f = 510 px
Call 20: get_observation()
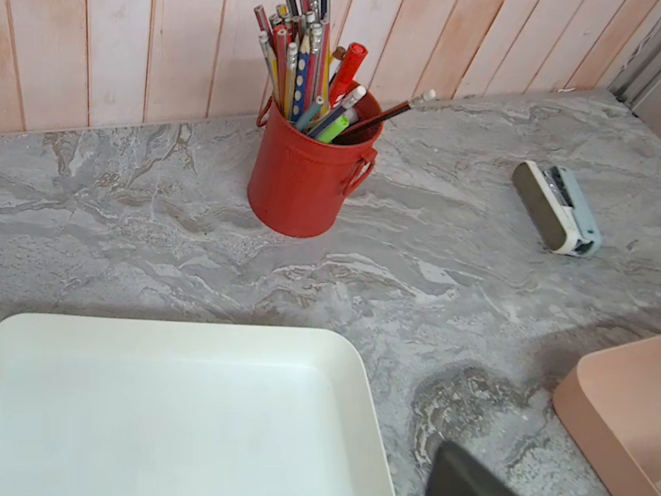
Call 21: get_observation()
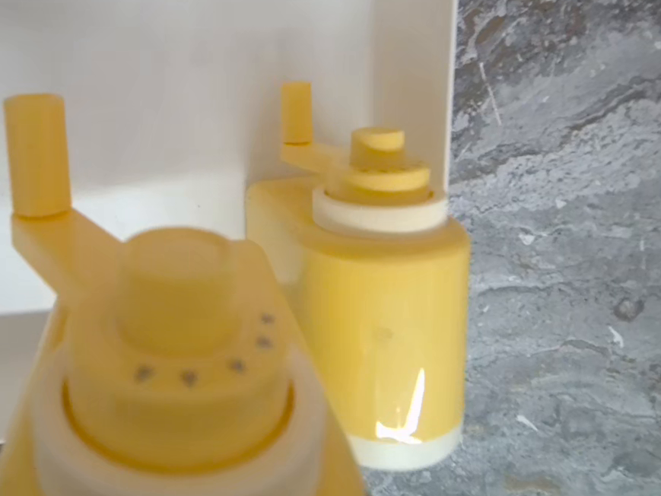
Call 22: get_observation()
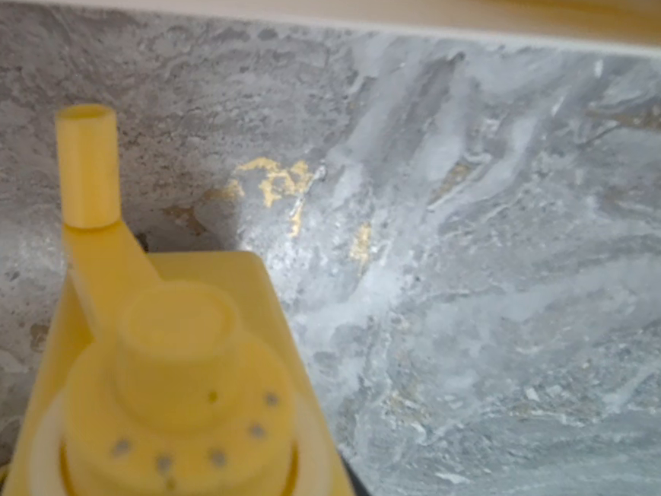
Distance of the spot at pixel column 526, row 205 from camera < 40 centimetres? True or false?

true

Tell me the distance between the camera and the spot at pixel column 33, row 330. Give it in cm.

12.6 centimetres

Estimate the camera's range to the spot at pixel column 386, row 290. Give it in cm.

15.7 centimetres

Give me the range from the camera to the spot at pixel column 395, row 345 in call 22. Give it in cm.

16.8 centimetres

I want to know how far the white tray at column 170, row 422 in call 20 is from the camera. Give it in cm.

35.8 centimetres

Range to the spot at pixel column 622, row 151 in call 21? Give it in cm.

25.9 centimetres

